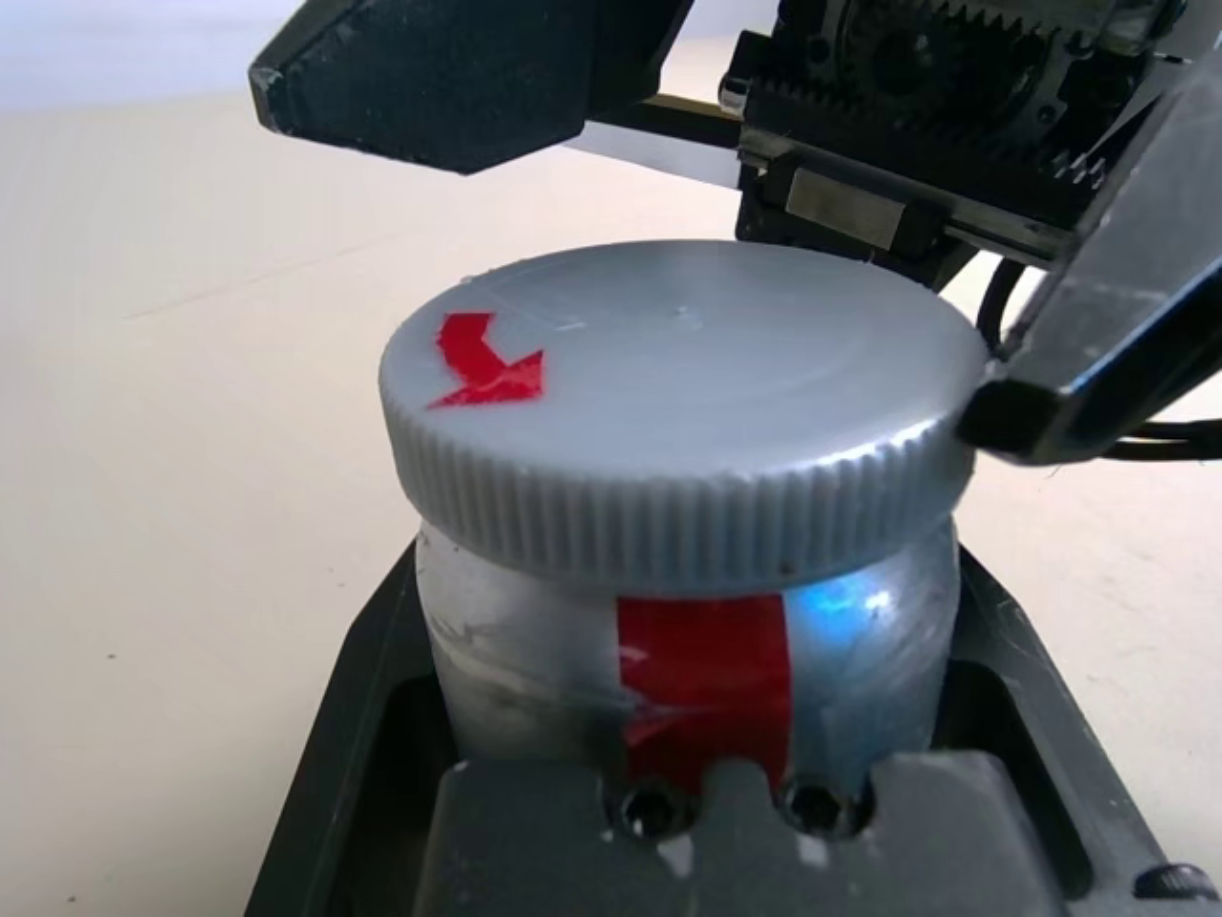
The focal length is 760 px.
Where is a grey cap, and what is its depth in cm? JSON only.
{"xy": [680, 430], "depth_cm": 6.3}
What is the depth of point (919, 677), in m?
0.075
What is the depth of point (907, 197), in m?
0.126
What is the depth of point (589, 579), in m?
0.064
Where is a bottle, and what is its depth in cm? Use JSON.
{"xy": [688, 642], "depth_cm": 6.6}
